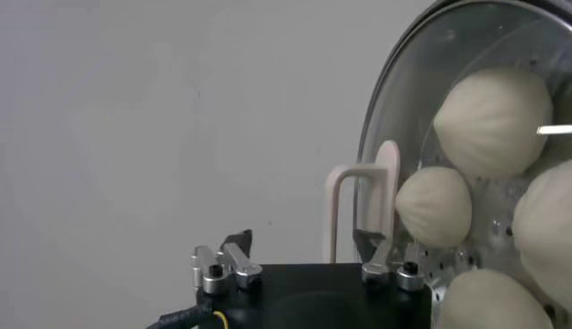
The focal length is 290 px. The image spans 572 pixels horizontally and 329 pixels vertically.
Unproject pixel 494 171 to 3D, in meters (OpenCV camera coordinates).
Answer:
(0.140, 0.003, 0.197)

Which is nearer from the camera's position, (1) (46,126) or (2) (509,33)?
(2) (509,33)

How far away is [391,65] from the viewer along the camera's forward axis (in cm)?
25.7

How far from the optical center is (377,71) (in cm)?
52.6

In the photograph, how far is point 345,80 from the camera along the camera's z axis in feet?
1.723

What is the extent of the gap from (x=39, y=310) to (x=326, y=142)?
0.626 m

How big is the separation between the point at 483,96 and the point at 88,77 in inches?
23.61

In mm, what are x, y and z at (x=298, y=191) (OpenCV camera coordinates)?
(17, 45, 541)

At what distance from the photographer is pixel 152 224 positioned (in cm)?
54.2

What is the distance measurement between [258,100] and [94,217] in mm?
374

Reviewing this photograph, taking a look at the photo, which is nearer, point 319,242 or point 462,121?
point 462,121

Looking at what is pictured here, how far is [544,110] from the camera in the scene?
178 mm

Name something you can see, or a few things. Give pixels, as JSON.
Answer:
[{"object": "round clear glass cover", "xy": [410, 107]}, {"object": "cream-white rectangular handle", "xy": [361, 215]}]

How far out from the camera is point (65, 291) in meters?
0.551

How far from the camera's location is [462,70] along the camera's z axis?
241mm

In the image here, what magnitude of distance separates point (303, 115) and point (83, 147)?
405 millimetres

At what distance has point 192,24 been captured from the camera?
0.516 metres

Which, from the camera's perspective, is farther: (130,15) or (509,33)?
(130,15)
